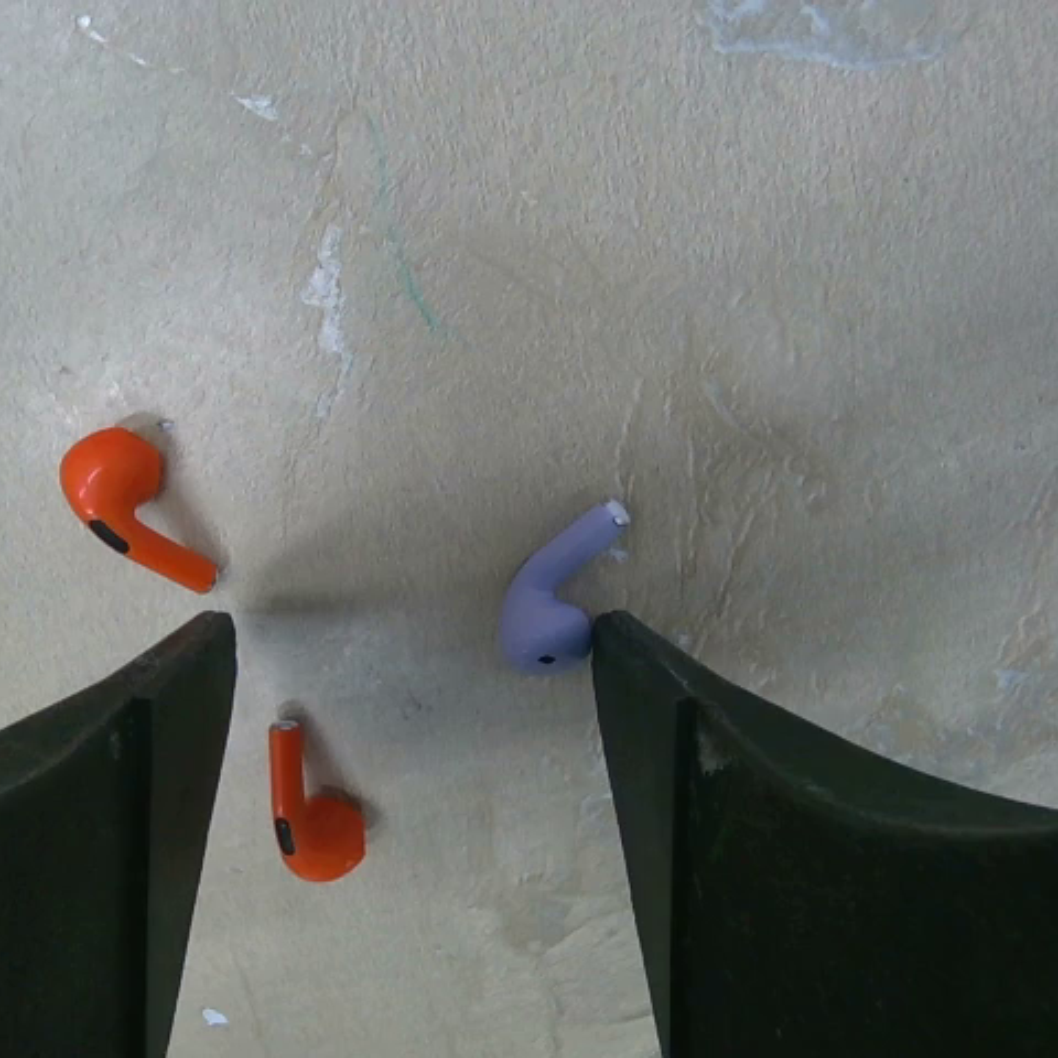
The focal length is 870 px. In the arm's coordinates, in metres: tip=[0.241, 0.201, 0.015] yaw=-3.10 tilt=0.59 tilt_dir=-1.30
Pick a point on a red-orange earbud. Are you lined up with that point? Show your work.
Red-orange earbud: pixel (109, 472)
Spot straight below the gripper: (419, 617)
Gap right in the picture ≈ -0.049 m
Gap up in the picture ≈ 0.029 m
Picture right, in the arm's axes = (cos(yaw), sin(yaw)) = (cos(-3.10), sin(-3.10)) = (-0.999, -0.042)
Picture up, in the arm's axes = (-sin(yaw), cos(yaw)) = (0.042, -0.999)
Move = gap right × picture right + gap up × picture up = -0.049 × (-0.999, -0.042) + 0.029 × (0.042, -0.999) = (0.050, -0.027) m
Target = tip + move = (0.241, 0.201) + (0.050, -0.027) = (0.291, 0.174) m
Length of the move = √(0.050² + (-0.027)²) = 0.057 m
Lined up (within 0.02 m)? 0.057 ≥ 0.02, so no
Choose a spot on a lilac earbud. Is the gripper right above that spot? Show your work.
Lilac earbud: pixel (545, 633)
Spot straight below the gripper: (419, 617)
Gap right in the picture ≈ 0.023 m
Gap up in the picture ≈ 0.000 m
Picture right, in the arm's axes = (cos(yaw), sin(yaw)) = (cos(-3.10), sin(-3.10)) = (-0.999, -0.042)
Picture up, in the arm's axes = (-sin(yaw), cos(yaw)) = (0.042, -0.999)
Move = gap right × picture right + gap up × picture up = 0.023 × (-0.999, -0.042) + 0.000 × (0.042, -0.999) = (-0.023, -0.001) m
Target = tip + move = (0.241, 0.201) + (-0.023, -0.001) = (0.218, 0.200) m
Length of the move = √((-0.023)² + (-0.001)²) = 0.023 m
Lined up (within 0.02 m)? 0.023 ≥ 0.02, so no
